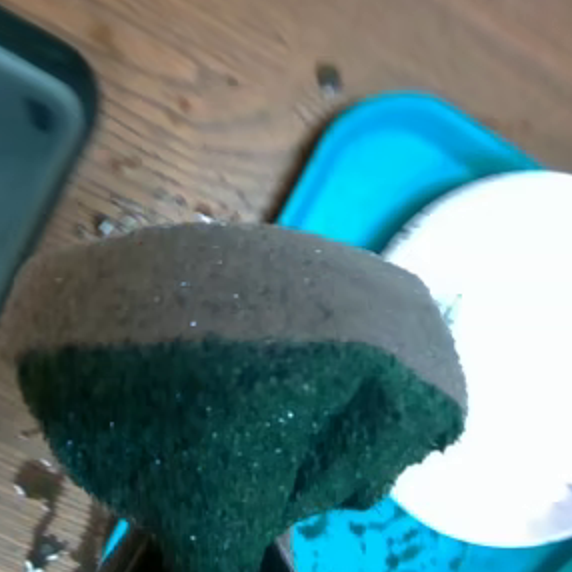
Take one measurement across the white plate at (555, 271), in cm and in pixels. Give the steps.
Real size ~ 19.3 cm
Edge pixels: (541, 172), (553, 540)
Size in pixels = sqrt((553 - 541)**2 + (540 - 172)**2) = 368 px
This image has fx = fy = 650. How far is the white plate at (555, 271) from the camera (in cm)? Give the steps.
Distance = focal length * real size / size in pixels = 650 * 19.3 / 368 = 34.1 cm
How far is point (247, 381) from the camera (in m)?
0.06
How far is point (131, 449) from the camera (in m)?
0.07
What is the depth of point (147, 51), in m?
0.30
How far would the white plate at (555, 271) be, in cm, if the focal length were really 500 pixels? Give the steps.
Distance = focal length * real size / size in pixels = 500 * 19.3 / 368 = 26.2 cm
